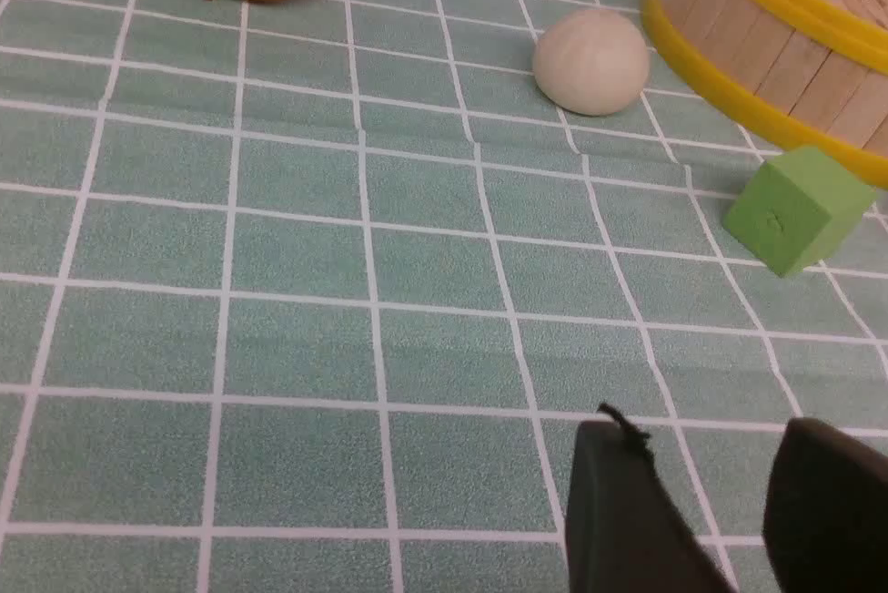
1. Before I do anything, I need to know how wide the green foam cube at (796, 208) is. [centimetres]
4.4 cm
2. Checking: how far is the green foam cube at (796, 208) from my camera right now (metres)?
0.313 m
